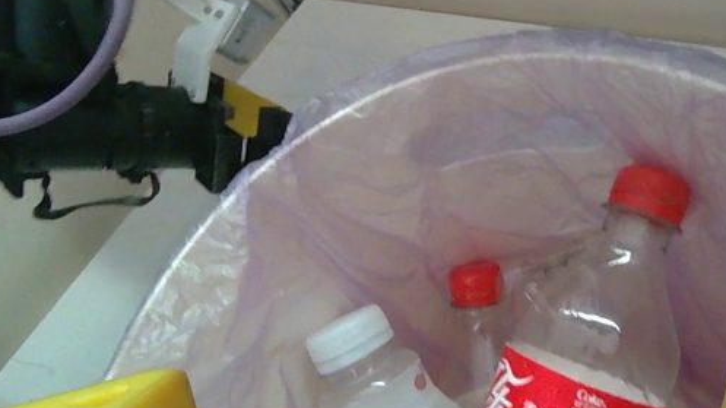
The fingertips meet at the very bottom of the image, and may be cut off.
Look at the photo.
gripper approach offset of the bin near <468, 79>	6.1 in.
